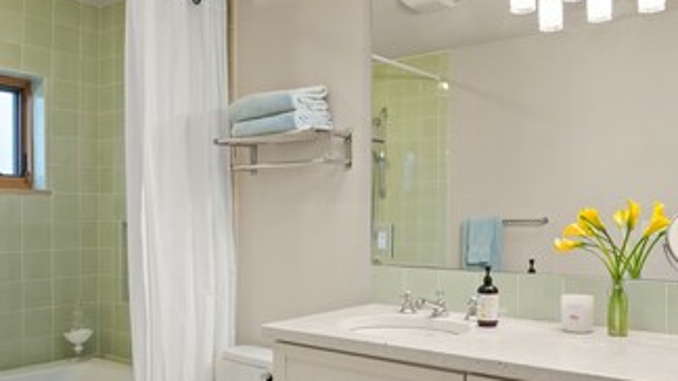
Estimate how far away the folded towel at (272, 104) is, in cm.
244.5
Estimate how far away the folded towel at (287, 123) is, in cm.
241.6
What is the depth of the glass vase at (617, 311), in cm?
176.3
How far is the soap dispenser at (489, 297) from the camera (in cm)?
194.4
